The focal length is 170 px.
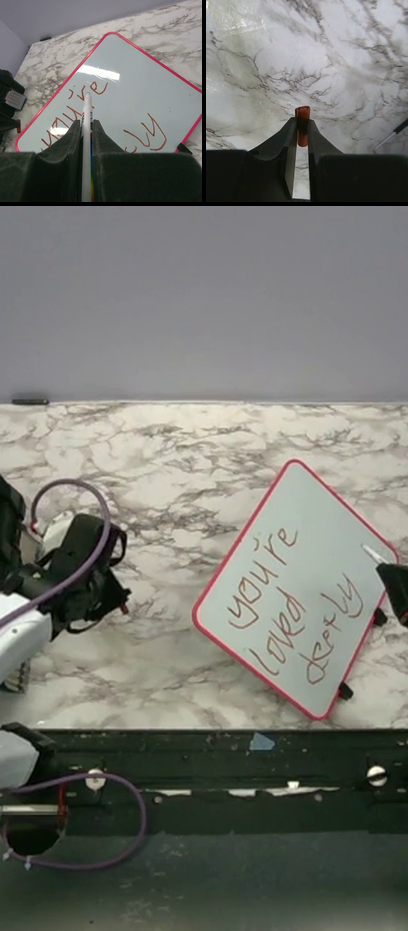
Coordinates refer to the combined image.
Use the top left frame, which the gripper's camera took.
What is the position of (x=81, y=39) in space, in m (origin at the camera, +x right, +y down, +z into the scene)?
(-0.086, -0.277, 0.739)

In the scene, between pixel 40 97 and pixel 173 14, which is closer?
pixel 173 14

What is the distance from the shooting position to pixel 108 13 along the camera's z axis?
693 mm

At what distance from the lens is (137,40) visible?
1.919ft

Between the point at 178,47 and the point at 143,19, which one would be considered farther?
the point at 143,19

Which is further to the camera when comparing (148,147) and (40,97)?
(40,97)

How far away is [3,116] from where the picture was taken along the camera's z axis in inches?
17.55

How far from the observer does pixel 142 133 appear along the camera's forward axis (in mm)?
345

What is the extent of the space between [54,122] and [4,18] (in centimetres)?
78.1

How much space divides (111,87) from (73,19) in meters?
0.55

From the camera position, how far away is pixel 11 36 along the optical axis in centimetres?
89.2

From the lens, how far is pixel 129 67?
0.37 meters

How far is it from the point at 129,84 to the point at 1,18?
2.764 feet

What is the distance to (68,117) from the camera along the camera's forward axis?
35.4cm

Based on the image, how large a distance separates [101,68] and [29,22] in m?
0.67

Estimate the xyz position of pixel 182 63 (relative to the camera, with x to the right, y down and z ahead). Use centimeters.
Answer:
(22.5, -10.4, 46.3)

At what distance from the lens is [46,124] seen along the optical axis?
0.35 metres
